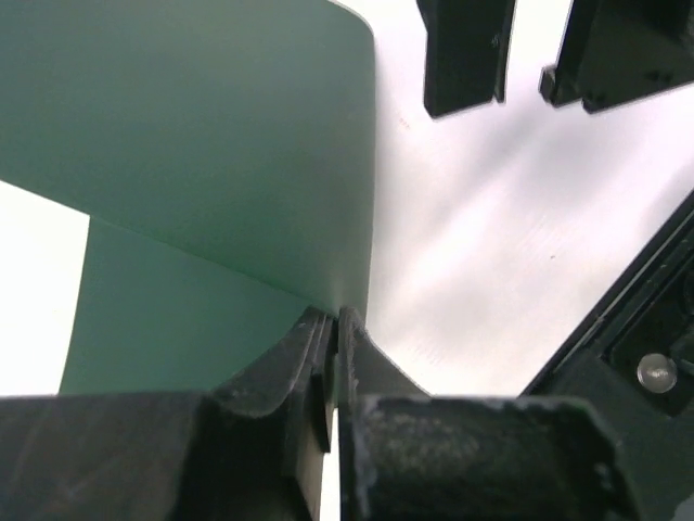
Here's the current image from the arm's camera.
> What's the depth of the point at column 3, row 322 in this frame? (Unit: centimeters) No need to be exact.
Around 31 centimeters
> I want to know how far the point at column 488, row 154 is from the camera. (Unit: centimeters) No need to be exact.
Around 34 centimeters
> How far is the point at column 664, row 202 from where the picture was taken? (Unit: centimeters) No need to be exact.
Around 35 centimeters
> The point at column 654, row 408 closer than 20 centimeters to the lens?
No
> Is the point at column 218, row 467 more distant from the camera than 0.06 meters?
No
